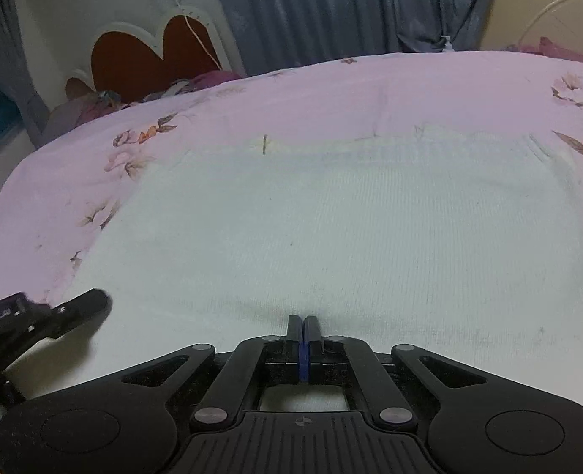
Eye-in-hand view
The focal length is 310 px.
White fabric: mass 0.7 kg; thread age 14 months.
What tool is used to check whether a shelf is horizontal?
A spirit level
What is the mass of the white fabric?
0.7 kg
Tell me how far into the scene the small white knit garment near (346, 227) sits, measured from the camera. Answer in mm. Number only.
197
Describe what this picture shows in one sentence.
A black gripper is held over a piece of white fabric spread on a pink, flower-patterned sheet, with grey fabric and a brown rounded shape behind it.
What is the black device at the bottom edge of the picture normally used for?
Gripping and picking things up
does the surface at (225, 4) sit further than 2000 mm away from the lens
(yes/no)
no
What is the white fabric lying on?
A pink floral sheet
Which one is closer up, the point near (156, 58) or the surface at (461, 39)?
surface at (461, 39)
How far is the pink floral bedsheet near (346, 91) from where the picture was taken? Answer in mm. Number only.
321
